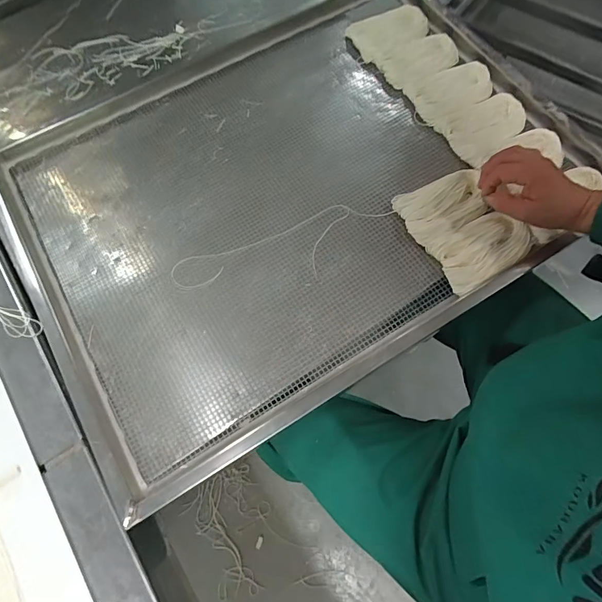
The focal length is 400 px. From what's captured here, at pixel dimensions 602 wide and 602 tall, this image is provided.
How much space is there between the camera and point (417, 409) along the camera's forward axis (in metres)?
1.03

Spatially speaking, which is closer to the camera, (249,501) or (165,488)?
(165,488)

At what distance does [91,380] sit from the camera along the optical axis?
513mm

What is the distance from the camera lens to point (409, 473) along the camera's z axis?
0.47 m

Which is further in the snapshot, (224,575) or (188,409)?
(224,575)

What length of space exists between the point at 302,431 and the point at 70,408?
29.2 centimetres

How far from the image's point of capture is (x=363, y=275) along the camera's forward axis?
0.56m

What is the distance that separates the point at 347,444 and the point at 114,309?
363 mm

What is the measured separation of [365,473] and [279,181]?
0.43 meters

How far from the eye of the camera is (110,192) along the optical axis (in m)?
0.62

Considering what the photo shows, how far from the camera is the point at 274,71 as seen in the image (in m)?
0.75

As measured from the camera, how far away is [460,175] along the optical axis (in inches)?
23.84

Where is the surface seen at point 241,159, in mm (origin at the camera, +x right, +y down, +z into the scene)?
(-94, -223, 639)

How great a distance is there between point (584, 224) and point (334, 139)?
1.243ft

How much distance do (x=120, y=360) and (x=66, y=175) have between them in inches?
12.73

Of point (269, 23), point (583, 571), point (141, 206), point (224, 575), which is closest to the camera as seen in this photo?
point (583, 571)

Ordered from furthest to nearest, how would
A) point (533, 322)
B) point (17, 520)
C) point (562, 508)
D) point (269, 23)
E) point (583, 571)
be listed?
point (269, 23), point (533, 322), point (17, 520), point (562, 508), point (583, 571)

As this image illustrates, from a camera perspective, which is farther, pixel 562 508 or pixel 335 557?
pixel 335 557

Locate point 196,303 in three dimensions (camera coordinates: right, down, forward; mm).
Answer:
(-143, 4, 548)

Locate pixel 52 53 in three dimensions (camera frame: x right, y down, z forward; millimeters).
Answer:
(-441, -438, 714)

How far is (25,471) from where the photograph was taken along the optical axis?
0.46 m

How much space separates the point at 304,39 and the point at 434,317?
609 millimetres

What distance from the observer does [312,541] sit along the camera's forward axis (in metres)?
1.03
